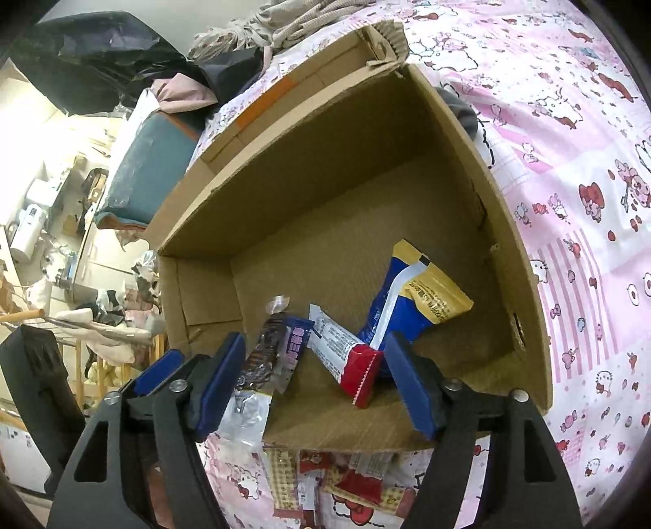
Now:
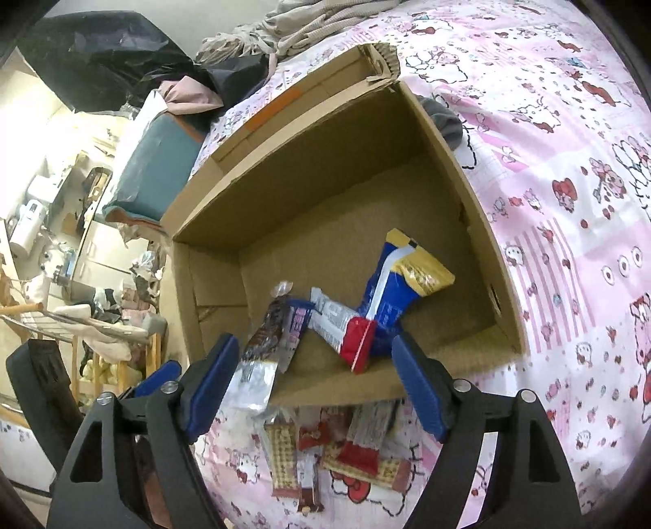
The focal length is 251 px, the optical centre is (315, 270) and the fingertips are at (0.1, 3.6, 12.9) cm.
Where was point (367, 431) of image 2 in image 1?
[370, 462]
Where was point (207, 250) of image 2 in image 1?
[197, 261]
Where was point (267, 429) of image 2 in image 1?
[267, 450]
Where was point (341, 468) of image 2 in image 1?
[343, 493]
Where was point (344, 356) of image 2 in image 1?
[345, 389]
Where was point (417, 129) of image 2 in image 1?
[429, 121]
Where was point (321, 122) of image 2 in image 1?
[315, 114]
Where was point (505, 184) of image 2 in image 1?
[528, 188]
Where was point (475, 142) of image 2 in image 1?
[492, 137]
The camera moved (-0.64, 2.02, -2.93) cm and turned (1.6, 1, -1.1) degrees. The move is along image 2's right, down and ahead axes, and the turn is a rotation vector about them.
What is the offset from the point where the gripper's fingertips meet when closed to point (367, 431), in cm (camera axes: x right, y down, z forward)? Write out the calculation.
In image 1: (370, 462)
Lens distortion: too large to triangulate
Depth ≈ 18.3 cm
Right of the camera ≈ 4.6 cm
Down from the camera ≈ 14.1 cm
Offset = (right, down, depth) − fingertips = (4.6, 14.1, 18.3) − (0.1, 3.6, 12.9) = (4.5, 10.5, 5.4) cm
Between the fingers? no
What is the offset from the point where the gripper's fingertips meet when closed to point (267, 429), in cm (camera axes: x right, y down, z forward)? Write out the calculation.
In image 1: (267, 450)
Lens distortion: too large to triangulate
Depth ≈ 24.0 cm
Right of the camera ≈ -5.4 cm
Down from the camera ≈ 18.0 cm
Offset = (right, down, depth) − fingertips = (-5.4, 18.0, 24.0) − (0.1, 3.6, 12.9) = (-5.5, 14.4, 11.1) cm
Between the fingers? no
